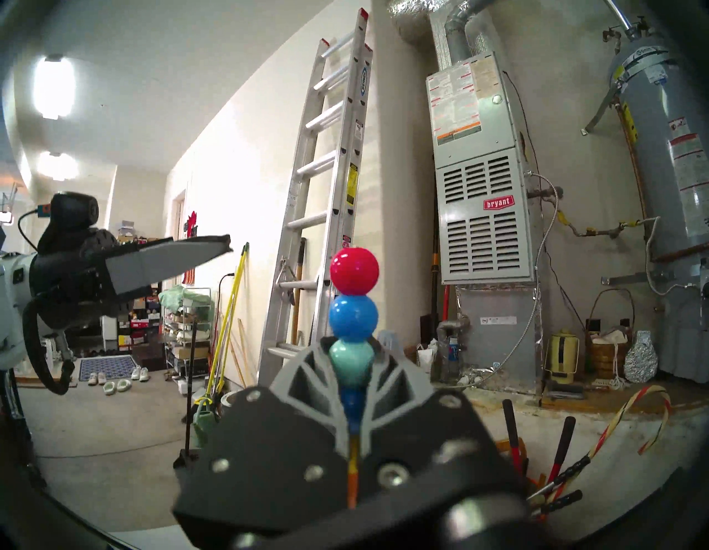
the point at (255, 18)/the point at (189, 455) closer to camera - The point at (189, 455).
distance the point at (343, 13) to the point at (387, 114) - 1.01 m.
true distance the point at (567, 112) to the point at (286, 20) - 2.22 m.
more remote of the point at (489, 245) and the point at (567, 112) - The point at (567, 112).
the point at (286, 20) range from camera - 1.89 m.
